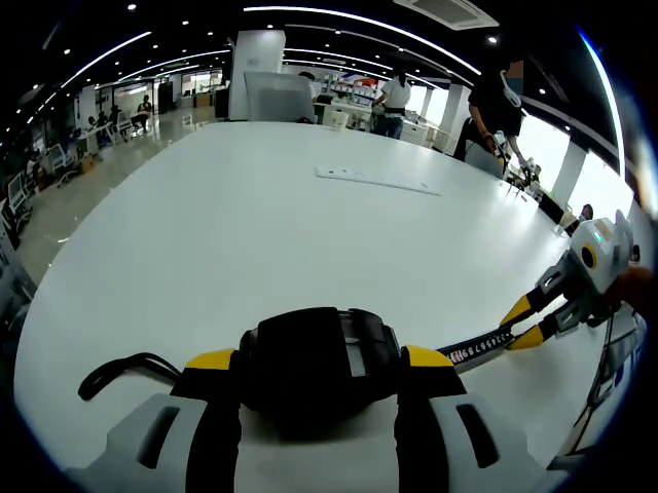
Question: Find the distance between the tape measure at (319, 369) and the camera.
Answer: 7.3 cm

Question: How far is the spot at (446, 329) from me, looking through this camera?
Answer: 19.2 cm

Question: Along the viewing direction, how far away is the spot at (181, 348)?
Answer: 13.7 cm

